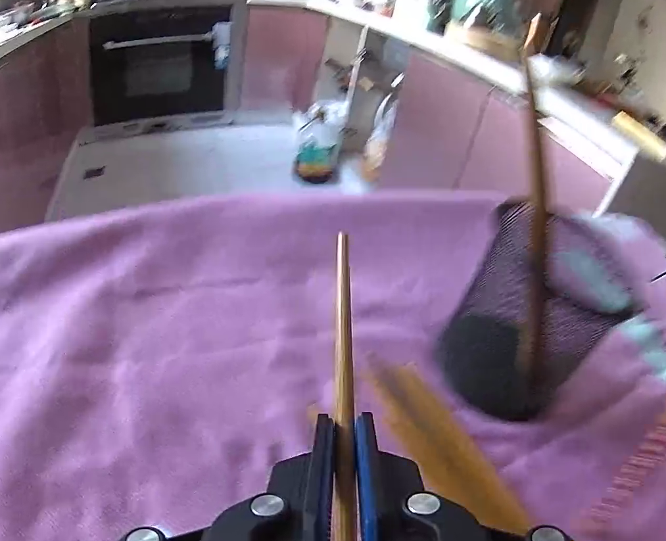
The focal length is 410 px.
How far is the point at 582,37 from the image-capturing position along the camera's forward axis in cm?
316.2

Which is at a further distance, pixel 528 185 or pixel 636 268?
pixel 528 185

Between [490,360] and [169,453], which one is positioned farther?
[490,360]

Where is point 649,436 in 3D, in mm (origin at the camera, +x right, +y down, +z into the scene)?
(223, 108, 201)

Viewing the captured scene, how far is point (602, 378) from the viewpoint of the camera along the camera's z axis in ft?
0.776

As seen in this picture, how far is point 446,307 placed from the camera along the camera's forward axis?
0.855 ft

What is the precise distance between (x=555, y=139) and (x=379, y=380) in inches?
30.62

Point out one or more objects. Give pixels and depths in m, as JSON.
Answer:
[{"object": "chopstick", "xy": [341, 319], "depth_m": 0.148}]

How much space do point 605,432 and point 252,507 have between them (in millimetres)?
238

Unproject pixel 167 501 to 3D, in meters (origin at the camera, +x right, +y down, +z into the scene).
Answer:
(-0.072, 0.095, 0.140)

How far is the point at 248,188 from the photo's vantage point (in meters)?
1.724

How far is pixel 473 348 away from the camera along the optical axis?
203mm

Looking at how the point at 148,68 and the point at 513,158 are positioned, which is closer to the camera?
the point at 513,158

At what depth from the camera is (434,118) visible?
1142 millimetres

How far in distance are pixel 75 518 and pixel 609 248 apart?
52.9cm

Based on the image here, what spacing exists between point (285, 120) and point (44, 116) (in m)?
1.396

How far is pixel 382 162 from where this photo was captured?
4.872ft

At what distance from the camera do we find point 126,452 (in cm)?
15.2
